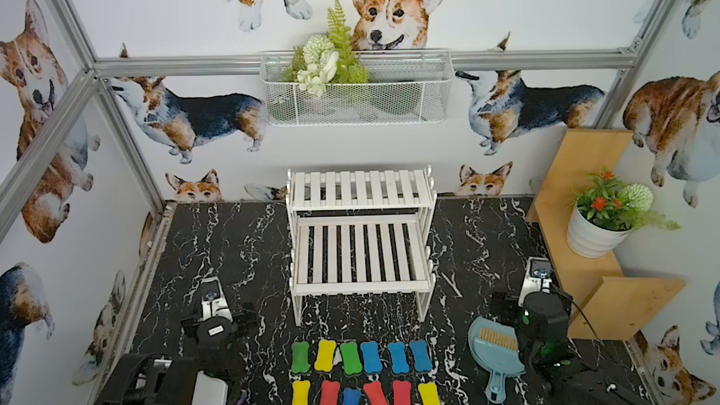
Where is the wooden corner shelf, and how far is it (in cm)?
(600, 303), 85.2 cm
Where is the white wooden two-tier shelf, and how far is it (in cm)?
(366, 233), 99.7 cm
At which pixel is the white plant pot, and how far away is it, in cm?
(589, 239), 96.3 cm
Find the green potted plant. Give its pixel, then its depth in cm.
(604, 200), 91.3 cm
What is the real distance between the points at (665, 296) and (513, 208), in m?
0.47
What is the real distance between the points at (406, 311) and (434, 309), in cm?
6.6
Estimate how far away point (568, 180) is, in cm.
107.8
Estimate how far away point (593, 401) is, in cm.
57.7
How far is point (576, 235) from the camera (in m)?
0.98
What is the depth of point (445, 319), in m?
1.00
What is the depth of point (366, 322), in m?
0.99
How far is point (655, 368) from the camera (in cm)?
94.8
